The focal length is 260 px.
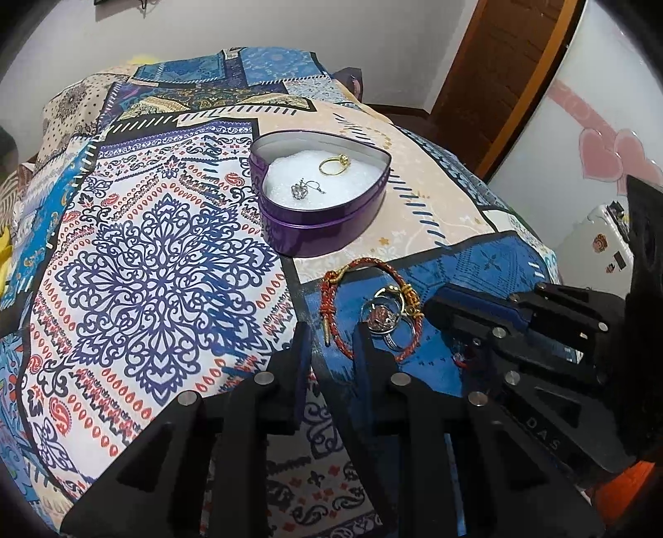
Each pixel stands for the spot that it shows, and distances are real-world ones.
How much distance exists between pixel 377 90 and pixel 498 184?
112.6cm

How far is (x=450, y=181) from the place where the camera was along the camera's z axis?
0.213 metres

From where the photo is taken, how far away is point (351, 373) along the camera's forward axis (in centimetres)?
11.4

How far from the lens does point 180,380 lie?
3.37 inches

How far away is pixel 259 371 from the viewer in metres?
0.104

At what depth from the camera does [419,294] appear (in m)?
0.142

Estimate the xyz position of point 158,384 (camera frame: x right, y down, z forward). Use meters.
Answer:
(-0.072, 0.049, 0.079)

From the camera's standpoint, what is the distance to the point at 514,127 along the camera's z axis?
0.732 m

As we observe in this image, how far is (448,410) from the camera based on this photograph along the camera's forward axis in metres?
0.066

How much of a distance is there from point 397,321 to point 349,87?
1.404 m

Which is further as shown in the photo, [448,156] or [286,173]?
[448,156]

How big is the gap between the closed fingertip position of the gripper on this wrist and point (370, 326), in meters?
0.021

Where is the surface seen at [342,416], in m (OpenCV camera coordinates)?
(0.005, 0.068, 0.101)

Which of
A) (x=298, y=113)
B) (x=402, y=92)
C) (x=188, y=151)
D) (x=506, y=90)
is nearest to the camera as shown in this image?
(x=188, y=151)

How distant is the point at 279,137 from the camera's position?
0.173 metres

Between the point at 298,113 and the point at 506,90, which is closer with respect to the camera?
the point at 298,113

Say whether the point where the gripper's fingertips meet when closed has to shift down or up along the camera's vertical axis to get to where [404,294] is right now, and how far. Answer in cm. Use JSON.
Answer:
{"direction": "up", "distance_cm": 1.9}

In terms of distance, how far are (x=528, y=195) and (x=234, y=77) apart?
3.767 ft

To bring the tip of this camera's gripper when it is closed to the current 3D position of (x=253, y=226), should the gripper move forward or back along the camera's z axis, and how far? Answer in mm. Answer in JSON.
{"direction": "forward", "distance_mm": 26}

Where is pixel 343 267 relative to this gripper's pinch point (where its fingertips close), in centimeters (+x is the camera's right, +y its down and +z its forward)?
(0.6, -3.5, 1.4)

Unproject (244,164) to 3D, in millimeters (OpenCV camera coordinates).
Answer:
(-73, -85, 191)

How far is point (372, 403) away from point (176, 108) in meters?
0.310

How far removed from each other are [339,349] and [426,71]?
215.6 centimetres

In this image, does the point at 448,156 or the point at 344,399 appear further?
the point at 448,156

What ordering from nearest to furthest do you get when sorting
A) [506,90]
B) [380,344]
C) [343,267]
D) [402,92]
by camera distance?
[380,344], [343,267], [506,90], [402,92]

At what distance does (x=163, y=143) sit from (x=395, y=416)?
0.261 metres

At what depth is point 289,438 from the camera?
0.296 feet
